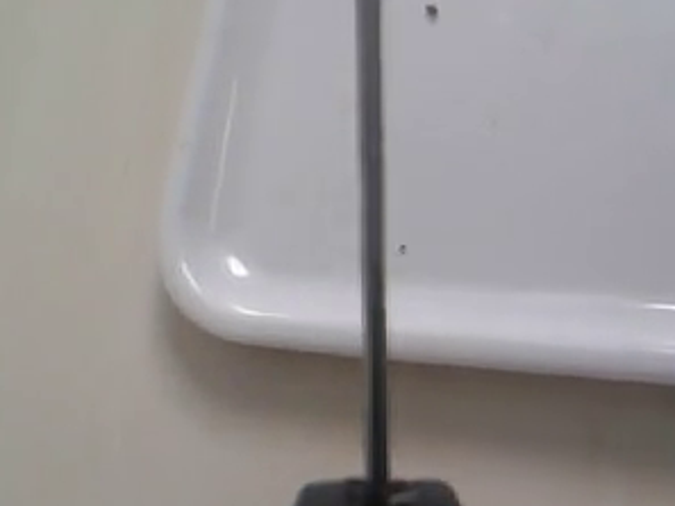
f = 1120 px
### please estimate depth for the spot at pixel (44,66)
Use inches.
The spot at pixel (44,66) sits about 12.5 inches away.

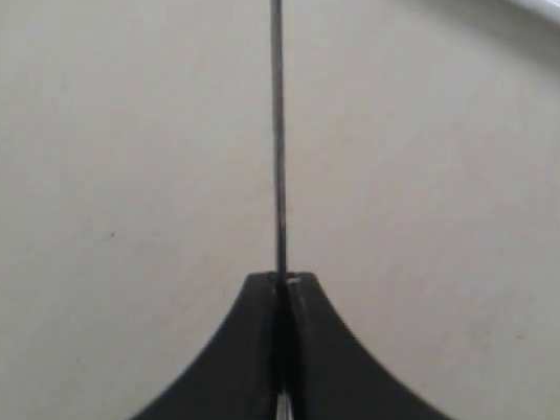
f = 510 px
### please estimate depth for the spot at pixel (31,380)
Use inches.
The spot at pixel (31,380) sits about 9.6 inches away.

